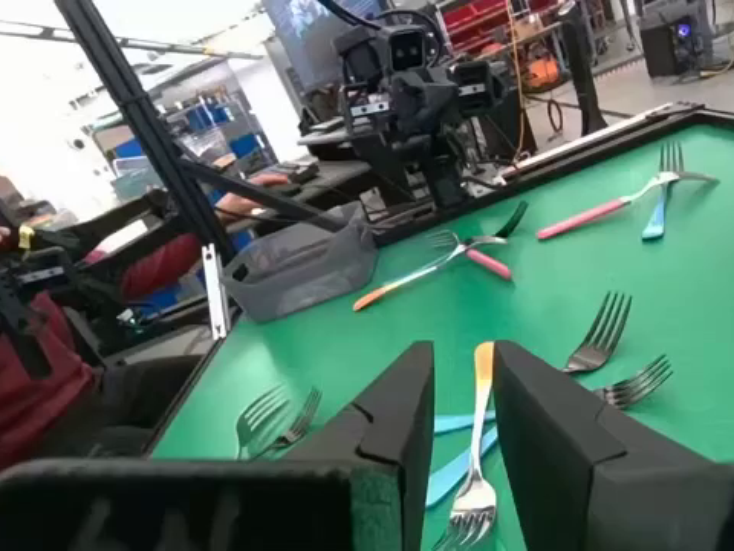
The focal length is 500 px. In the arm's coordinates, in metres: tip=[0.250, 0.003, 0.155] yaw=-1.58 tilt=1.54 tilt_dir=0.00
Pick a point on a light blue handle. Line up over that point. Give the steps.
Light blue handle: pixel (445, 479)
Spot straight below the gripper: below the picture
Gap right in the picture ~ -0.057 m
Gap up in the picture ~ 0.139 m
Picture right, in the arm's axes = (cos(yaw), sin(yaw)) = (cos(-1.58), sin(-1.58)) = (-0.009, -1.000)
Picture up, in the arm's axes = (-sin(yaw), cos(yaw)) = (1.000, -0.009)
Move = gap right * picture right + gap up * picture up = -0.057 * (-0.009, -1.000) + 0.139 * (1.000, -0.009) = (0.140, 0.056) m
New position = tip + move = (0.250, 0.003) + (0.140, 0.056) = (0.390, 0.059) m
Length of the move = sqrt(0.140**2 + 0.056**2) = 0.151 m
Lined up to begin with (within 0.02 m)? 0.151 >= 0.02, so no
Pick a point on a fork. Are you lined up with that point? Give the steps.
Fork: pixel (601, 339)
Spot straight below the gripper: below the picture
Gap right in the picture ~ 0.072 m
Gap up in the picture ~ 0.226 m
Picture right, in the arm's axes = (cos(yaw), sin(yaw)) = (cos(-1.58), sin(-1.58)) = (-0.009, -1.000)
Picture up, in the arm's axes = (-sin(yaw), cos(yaw)) = (1.000, -0.009)
Move = gap right * picture right + gap up * picture up = 0.072 * (-0.009, -1.000) + 0.226 * (1.000, -0.009) = (0.225, -0.074) m
New position = tip + move = (0.250, 0.003) + (0.225, -0.074) = (0.475, -0.071) m
Length of the move = sqrt(0.225**2 + (-0.074)**2) = 0.237 m
Lined up (within 0.02 m)? 0.237 >= 0.02, so no
